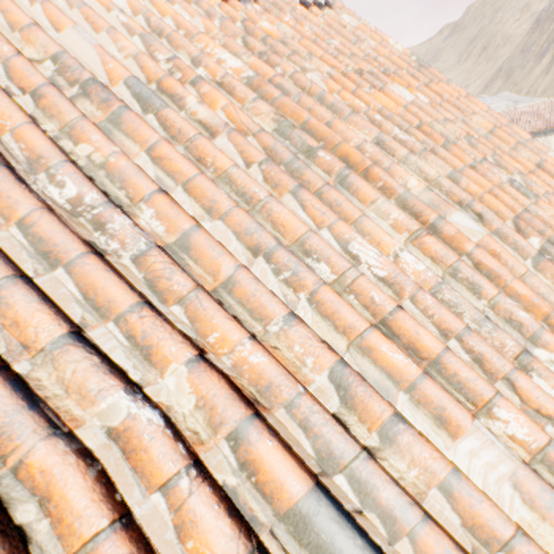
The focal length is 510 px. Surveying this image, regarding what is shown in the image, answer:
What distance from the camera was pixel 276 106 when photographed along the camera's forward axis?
273 cm

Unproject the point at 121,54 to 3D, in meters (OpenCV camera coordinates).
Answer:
(-0.71, -1.04, 2.52)

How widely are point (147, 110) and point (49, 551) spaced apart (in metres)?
1.74

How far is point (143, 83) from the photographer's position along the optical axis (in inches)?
90.8

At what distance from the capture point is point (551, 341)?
1963 mm

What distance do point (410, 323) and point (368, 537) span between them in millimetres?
777

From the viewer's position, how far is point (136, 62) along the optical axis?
249 cm

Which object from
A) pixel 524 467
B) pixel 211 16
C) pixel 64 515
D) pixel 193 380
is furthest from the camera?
pixel 211 16

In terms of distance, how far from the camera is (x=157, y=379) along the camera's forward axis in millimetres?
1331

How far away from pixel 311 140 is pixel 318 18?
2.29m

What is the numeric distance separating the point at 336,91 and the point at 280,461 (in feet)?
8.29

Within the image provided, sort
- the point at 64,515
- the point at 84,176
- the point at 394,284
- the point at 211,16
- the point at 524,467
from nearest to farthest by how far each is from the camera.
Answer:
1. the point at 64,515
2. the point at 524,467
3. the point at 84,176
4. the point at 394,284
5. the point at 211,16

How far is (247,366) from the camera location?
1443 millimetres

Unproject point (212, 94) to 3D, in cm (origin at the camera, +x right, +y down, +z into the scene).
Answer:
(-29, -88, 252)

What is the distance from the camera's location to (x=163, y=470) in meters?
1.12

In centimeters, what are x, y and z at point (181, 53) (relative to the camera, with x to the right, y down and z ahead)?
(-48, -118, 279)

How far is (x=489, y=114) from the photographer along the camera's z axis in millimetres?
3945

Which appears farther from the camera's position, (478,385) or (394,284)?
(394,284)

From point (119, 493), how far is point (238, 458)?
0.27 meters

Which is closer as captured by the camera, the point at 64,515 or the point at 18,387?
the point at 64,515

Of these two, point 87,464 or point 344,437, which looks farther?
point 344,437

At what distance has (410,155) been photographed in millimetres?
2799

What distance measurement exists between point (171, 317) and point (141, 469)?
0.47 m
